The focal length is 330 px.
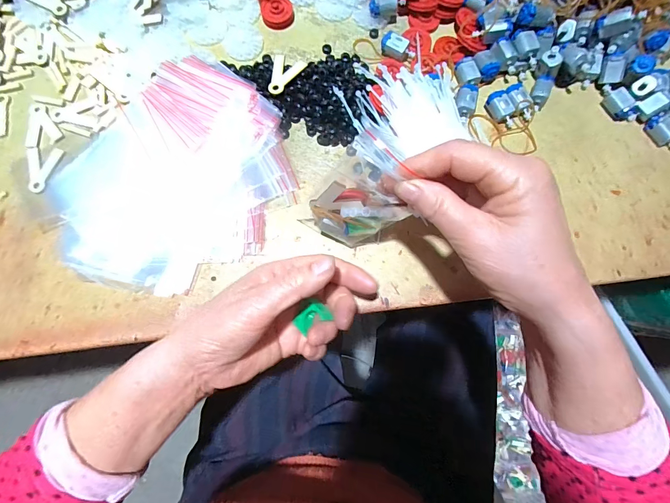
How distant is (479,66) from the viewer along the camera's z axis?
1.068 ft

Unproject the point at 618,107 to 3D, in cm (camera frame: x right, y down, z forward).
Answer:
(27.6, -14.0, 32.3)

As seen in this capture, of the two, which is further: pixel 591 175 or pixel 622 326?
pixel 622 326

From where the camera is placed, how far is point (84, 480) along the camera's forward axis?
0.213m

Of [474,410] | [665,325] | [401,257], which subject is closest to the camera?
[401,257]

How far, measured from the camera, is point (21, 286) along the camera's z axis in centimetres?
28.7

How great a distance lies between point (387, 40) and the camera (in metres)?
0.330

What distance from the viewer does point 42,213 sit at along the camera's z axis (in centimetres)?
29.9

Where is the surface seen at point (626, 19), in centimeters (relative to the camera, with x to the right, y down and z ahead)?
(26.6, -21.1, 30.2)

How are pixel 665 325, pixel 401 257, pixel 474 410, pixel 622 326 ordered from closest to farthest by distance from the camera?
pixel 401 257 < pixel 474 410 < pixel 665 325 < pixel 622 326

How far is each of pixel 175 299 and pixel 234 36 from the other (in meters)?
0.271

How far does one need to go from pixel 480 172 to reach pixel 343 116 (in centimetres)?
17.1

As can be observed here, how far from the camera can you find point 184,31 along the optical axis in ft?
1.110

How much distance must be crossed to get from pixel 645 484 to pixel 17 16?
64.3 centimetres

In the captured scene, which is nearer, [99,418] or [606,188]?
[99,418]

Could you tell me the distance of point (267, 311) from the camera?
20.3cm

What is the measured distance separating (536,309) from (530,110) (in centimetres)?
23.6

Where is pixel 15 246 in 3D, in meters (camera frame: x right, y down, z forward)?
(-0.283, -0.005, 0.294)

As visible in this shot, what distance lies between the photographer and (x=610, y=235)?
0.304m

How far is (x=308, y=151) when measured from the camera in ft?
1.051

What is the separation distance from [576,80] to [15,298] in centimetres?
56.6

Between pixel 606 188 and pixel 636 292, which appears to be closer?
pixel 606 188

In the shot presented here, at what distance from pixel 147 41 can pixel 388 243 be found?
30.6cm
